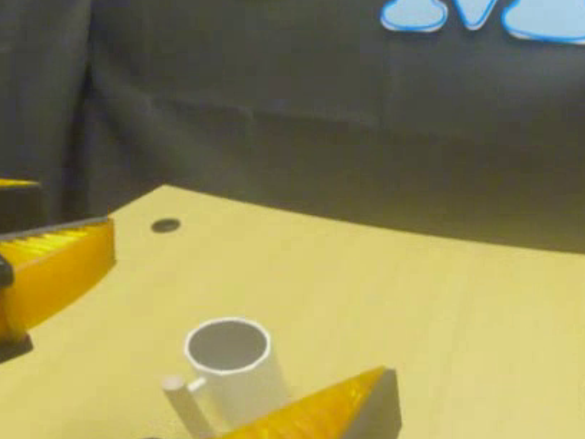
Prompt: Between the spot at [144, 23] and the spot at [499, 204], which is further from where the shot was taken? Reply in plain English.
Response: I think the spot at [144, 23].

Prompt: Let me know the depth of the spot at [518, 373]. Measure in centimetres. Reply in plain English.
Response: I'd estimate 41.9 centimeters.

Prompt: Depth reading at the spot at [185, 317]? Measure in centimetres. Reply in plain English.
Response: I'd estimate 56.5 centimeters.

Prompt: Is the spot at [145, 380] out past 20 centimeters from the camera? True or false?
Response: true

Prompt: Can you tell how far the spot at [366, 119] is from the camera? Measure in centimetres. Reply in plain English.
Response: It's 66.5 centimeters away.

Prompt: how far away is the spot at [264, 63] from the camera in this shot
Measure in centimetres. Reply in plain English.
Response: It's about 71.0 centimeters away.

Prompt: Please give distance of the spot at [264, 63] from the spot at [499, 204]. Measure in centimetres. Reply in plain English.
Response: Roughly 45.0 centimeters in a straight line.

